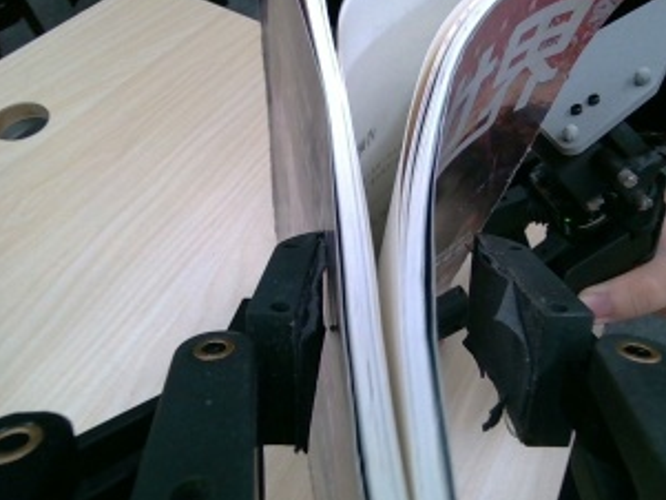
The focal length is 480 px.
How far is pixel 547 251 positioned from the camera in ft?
0.711

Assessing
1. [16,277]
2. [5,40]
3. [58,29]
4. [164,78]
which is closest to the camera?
[16,277]

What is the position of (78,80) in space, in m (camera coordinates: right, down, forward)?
(-0.247, -0.165, 0.478)

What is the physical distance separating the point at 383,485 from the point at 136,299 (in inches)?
12.69

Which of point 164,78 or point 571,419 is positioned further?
point 164,78

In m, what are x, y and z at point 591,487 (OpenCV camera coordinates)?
(0.036, 0.033, 0.064)

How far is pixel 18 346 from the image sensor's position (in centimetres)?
32.8

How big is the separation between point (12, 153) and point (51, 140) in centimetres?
3.3

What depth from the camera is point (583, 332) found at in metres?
0.072

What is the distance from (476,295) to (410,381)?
3.8 cm

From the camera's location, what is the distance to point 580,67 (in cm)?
19.1

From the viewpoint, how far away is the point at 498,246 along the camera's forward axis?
0.324ft

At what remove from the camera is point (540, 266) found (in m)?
0.088

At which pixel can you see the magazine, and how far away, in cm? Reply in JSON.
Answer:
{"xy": [355, 206], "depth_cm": 8.0}

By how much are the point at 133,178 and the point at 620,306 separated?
0.369 m

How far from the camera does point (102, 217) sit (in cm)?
38.8

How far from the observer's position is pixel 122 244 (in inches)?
14.74

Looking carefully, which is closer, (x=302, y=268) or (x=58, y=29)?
(x=302, y=268)
